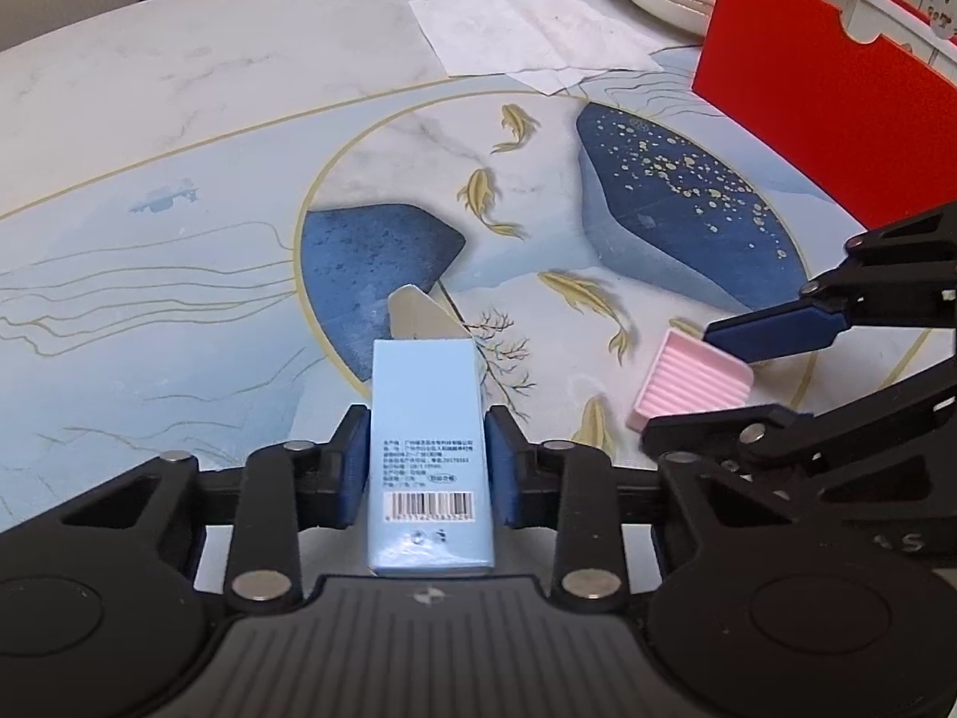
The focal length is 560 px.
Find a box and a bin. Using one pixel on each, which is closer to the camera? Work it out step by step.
Box: pixel (428, 431), depth ≈ 14.3 cm
Bin: pixel (847, 115), depth ≈ 25.2 cm
Depths: 14.3 < 25.2
Answer: box
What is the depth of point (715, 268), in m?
0.24
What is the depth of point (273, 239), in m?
0.24
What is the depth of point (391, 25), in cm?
39.7
